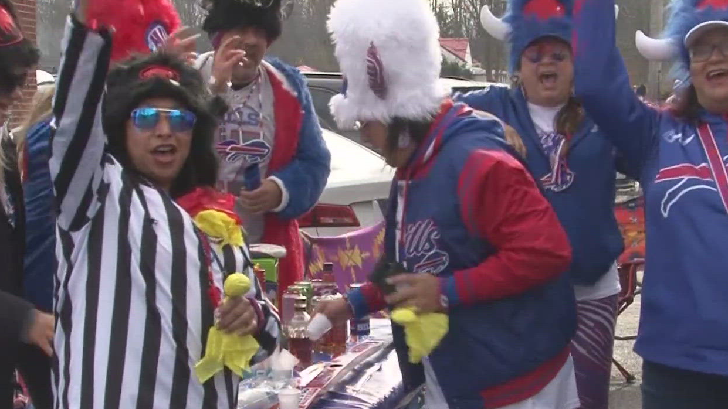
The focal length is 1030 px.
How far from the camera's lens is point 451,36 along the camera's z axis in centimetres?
3322

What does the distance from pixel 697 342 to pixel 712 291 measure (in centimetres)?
13

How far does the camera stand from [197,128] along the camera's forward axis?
2.53m

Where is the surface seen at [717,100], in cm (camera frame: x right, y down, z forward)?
(88, -26, 262)

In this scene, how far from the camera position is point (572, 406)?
9.14 feet

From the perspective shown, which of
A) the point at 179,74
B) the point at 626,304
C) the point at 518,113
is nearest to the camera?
the point at 179,74

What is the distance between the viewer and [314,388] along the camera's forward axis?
2.94 meters

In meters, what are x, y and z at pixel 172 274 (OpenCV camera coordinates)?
(-0.41, 0.15, 2.19)

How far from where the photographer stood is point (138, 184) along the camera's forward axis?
2272 mm

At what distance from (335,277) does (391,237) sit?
144 cm

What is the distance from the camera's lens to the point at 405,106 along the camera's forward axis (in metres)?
2.65

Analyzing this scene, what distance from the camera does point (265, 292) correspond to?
3.24m

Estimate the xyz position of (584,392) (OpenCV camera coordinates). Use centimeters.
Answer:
(72, 62, 338)

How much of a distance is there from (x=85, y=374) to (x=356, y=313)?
914 mm

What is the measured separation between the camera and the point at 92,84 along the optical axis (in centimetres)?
212

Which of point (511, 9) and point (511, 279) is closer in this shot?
point (511, 279)

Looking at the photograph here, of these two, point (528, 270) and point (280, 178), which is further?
point (280, 178)

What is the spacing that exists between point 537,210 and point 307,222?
2.98 metres

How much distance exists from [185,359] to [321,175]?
173 centimetres

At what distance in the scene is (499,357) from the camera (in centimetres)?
259

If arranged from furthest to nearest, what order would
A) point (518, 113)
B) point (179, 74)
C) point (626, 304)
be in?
point (626, 304) → point (518, 113) → point (179, 74)

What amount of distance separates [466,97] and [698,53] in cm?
106
